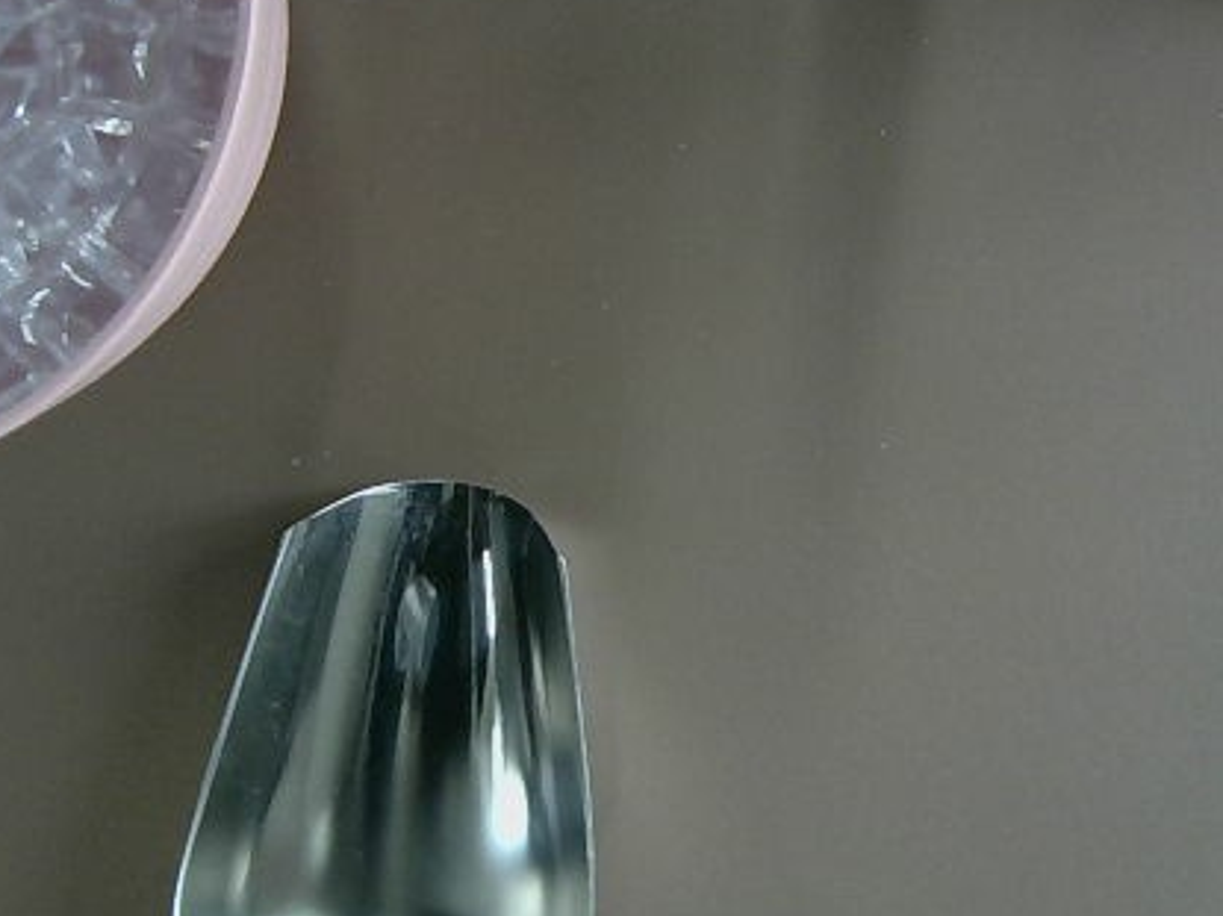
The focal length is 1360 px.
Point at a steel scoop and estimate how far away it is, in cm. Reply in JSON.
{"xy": [384, 873], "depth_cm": 33.1}
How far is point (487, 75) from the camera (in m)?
0.348
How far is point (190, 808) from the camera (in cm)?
35.6
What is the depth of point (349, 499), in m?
0.341
